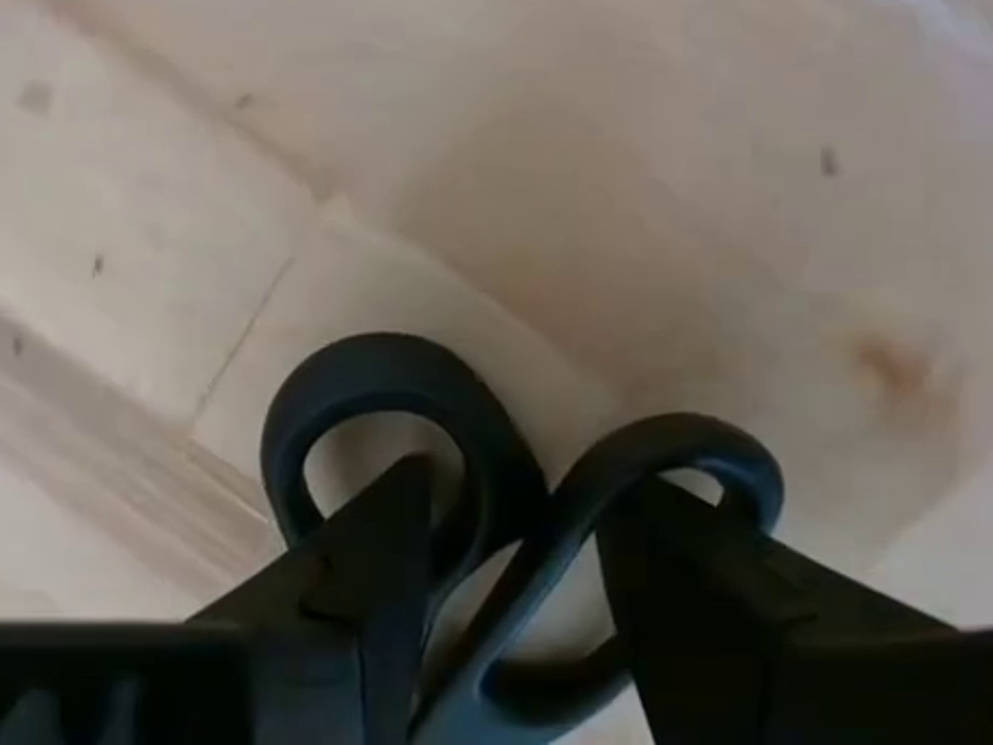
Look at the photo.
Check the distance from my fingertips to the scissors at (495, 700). Estimated at 32 millimetres.
